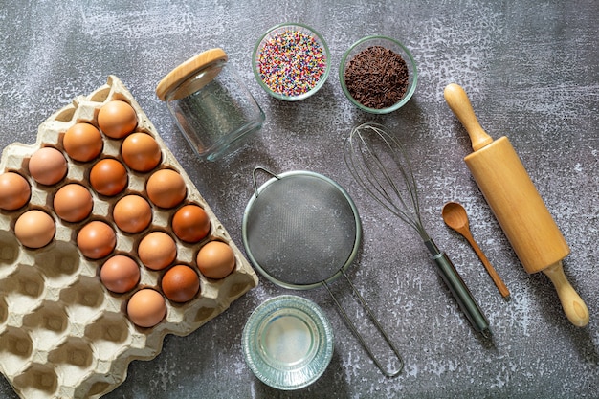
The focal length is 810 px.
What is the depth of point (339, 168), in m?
0.94
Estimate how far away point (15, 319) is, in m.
0.86
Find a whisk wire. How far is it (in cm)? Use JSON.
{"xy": [382, 186], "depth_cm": 93.3}
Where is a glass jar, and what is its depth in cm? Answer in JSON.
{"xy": [210, 103], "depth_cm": 90.4}
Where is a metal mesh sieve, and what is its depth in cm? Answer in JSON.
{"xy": [307, 238], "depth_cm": 91.7}
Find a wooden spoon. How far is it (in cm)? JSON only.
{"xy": [463, 229], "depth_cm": 92.1}
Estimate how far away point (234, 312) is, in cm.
91.8
